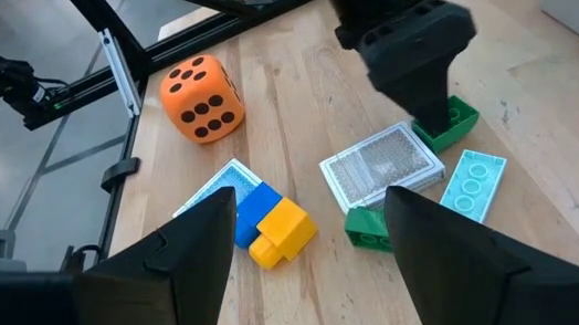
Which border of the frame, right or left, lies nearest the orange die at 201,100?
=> left
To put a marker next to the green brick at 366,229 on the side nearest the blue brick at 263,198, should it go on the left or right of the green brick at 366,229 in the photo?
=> left
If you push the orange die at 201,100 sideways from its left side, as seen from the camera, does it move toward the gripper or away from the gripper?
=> toward the gripper
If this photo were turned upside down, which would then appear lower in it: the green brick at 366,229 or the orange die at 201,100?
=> the orange die
